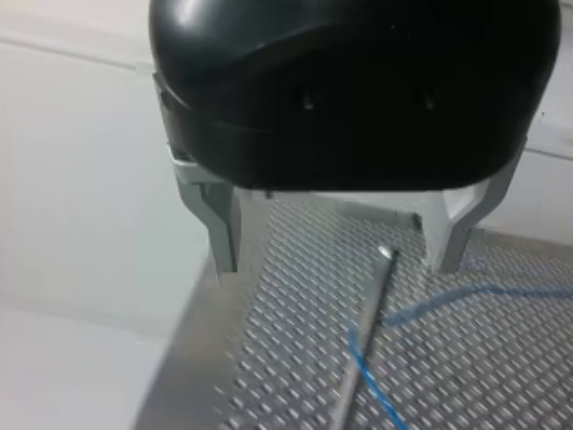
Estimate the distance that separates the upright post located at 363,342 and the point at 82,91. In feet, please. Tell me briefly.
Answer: I get 3.6 feet.
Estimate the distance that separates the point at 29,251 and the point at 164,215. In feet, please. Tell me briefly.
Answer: I get 1.2 feet.
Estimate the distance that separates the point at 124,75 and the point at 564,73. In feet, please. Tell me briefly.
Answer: I get 3.4 feet.
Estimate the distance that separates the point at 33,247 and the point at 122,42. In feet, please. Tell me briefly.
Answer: I get 1.9 feet.
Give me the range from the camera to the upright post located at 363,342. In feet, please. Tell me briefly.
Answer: The upright post located at 363,342 sits about 1.1 feet away.
